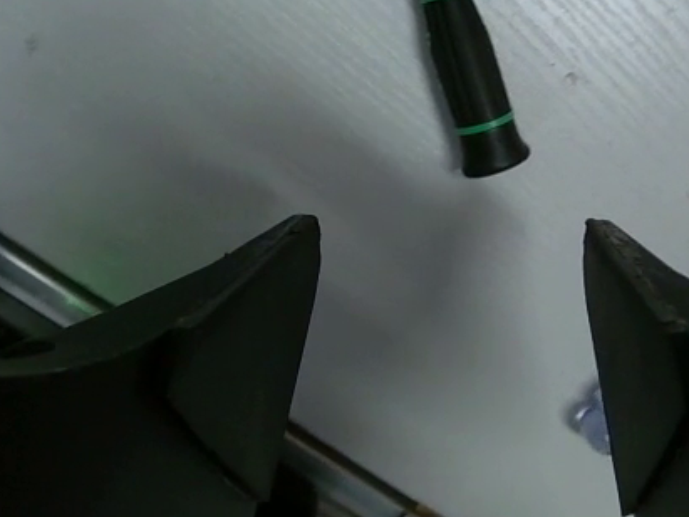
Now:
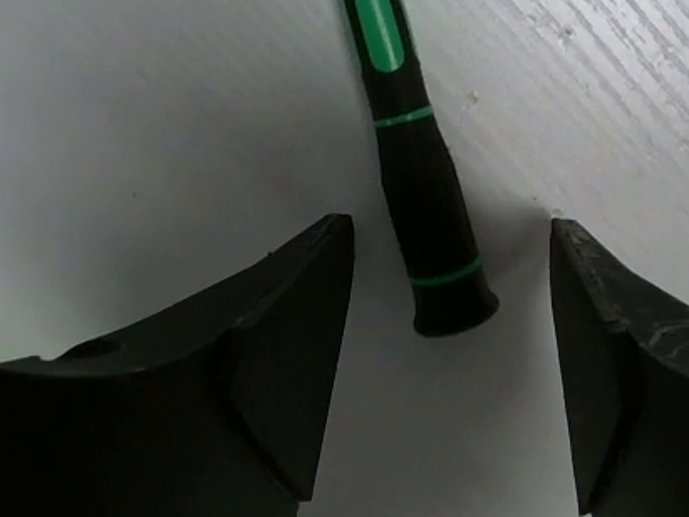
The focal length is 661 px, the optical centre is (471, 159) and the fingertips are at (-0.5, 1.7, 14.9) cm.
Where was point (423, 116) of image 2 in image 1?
out of view
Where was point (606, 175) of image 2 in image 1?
[609, 41]
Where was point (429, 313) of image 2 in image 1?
[472, 159]
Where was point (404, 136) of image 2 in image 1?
[446, 9]
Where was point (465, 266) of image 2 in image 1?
[500, 117]
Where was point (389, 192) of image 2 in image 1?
[436, 55]
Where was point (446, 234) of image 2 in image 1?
[484, 92]
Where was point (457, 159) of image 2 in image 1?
[490, 28]
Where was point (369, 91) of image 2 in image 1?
out of view
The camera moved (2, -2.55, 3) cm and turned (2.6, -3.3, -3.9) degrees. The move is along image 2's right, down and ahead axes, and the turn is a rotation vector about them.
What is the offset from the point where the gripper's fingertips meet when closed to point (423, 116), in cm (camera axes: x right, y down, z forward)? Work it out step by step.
Same point in image 1: out of view, so can't triangulate
Depth ≈ 13.8 cm
Right of the camera = (x - centre x) × depth / focal length = (423 - 471) × 13.8 / 661 = -1.0 cm
Down from the camera = (y - centre y) × depth / focal length = (116 - 159) × 13.8 / 661 = -0.9 cm
Offset = (right, down, depth) - fingertips = (-1.0, -0.9, 13.8) - (-0.5, 1.7, 14.9) = (-0.5, -2.6, -1.1) cm
If I closed now, would that point be between the fingertips? no
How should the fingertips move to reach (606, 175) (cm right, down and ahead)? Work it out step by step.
Same point in image 1: (609, 41)
Lens distortion: small
Without the rotation = (609, 41) rotated by (-2.6, 3.3, 3.9) degrees = (655, 81)
Parallax in y = 81 - 175 = -94 px
Pixels from centre = 81 - 159 = -78 px
Depth = (focal length × move down - pixels from centre × move ahead) / parallax = (661 × (-2.55) - (-78) × 3) / (-94) = (-1685.55 - (-234)) / (-94) = -1451.55 / (-94) = 15.4 cm
Right of the camera = (x - centre x) × depth / focal length = (606 - 471) × 15.4 / 661 = 3.1 cm
Down from the camera = (y - centre y) × depth / focal length = (175 - 159) × 15.4 / 661 = 0.4 cm
Offset = (right, down, depth) - fingertips = (3.1, 0.4, 15.4) - (-0.5, 1.7, 14.9) = (3.6, -1.3, 0.5) cm
If I closed now, would that point be between the fingertips? maybe
